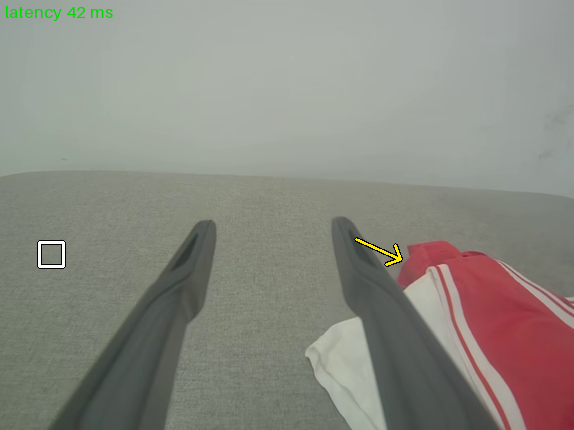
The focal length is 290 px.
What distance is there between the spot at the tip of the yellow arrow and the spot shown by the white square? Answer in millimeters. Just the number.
360
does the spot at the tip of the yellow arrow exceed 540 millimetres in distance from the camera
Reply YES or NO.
NO.
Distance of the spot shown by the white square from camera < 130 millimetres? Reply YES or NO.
NO.
